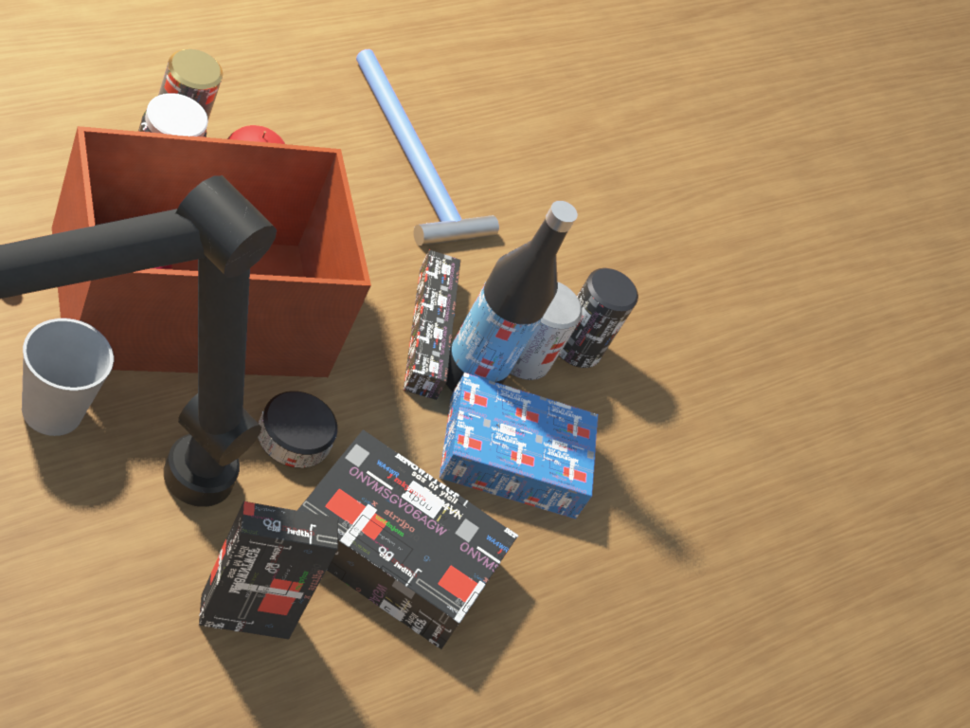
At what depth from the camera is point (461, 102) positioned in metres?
2.474

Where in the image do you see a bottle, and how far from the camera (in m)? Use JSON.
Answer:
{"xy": [511, 303], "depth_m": 2.028}

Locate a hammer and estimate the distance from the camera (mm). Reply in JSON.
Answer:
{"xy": [423, 167], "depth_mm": 2338}

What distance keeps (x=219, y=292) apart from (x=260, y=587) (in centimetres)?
35.4

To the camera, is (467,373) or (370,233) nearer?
(467,373)

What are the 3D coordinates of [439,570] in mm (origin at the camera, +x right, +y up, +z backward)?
(-48, -217, -1923)

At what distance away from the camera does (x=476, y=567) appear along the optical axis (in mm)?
1942

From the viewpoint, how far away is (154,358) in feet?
6.585

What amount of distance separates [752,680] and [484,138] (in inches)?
32.33

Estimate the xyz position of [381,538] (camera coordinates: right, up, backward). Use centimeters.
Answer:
(-10.9, -18.4, -192.2)

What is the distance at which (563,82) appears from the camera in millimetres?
2573

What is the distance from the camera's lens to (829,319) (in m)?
2.466

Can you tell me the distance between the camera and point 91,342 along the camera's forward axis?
1.912 meters

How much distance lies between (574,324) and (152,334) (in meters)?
0.494

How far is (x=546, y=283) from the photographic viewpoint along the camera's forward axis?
2.019m

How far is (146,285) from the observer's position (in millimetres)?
1901

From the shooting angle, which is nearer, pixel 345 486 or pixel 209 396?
pixel 209 396

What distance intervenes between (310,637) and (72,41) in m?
0.863

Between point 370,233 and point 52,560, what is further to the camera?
point 370,233
